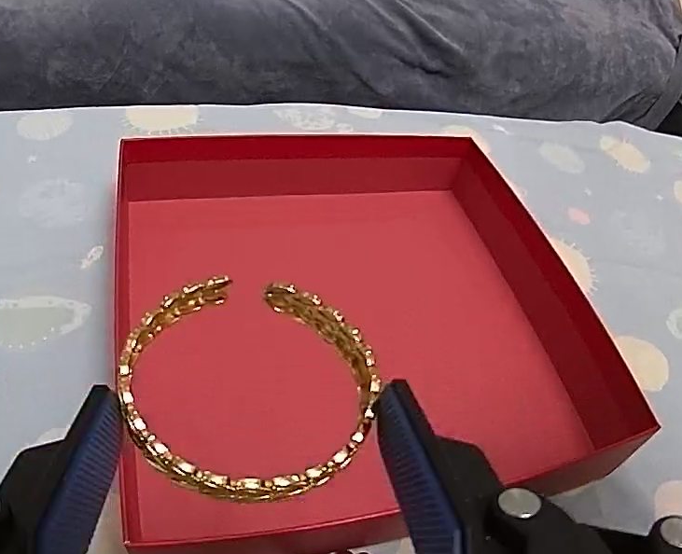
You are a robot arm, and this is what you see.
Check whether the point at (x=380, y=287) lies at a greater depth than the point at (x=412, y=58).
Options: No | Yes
No
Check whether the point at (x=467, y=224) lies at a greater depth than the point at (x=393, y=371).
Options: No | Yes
Yes
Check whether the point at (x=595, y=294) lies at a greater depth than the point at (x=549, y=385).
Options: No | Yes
Yes
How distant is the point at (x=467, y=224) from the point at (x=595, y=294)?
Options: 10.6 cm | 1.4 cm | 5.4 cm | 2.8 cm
10.6 cm
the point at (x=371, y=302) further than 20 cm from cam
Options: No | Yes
Yes
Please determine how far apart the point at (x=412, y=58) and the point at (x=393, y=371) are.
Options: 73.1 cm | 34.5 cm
73.1 cm
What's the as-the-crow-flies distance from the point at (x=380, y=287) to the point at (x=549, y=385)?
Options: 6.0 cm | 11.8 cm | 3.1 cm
11.8 cm
